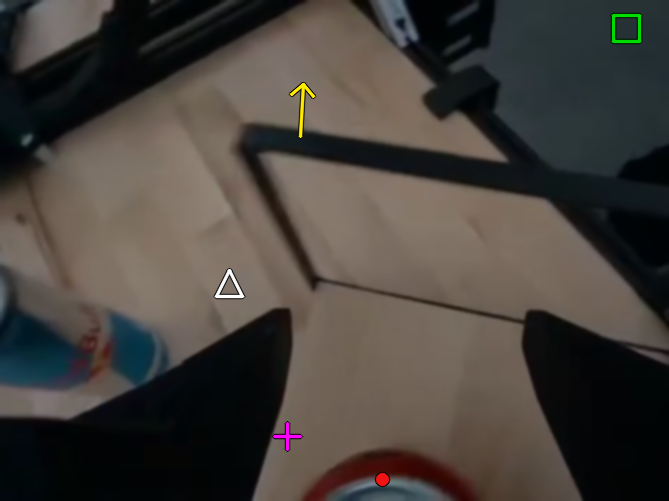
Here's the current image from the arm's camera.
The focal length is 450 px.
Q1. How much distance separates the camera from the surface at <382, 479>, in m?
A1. 0.115 m or so.

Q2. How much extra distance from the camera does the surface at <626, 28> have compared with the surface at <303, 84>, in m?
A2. by 0.930 m

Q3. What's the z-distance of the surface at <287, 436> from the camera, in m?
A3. About 0.243 m.

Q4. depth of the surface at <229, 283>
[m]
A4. Maybe 0.331 m.

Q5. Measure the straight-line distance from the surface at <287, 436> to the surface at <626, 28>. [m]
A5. Around 1.626 m.

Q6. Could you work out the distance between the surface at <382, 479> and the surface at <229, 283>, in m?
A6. Approximately 0.236 m.

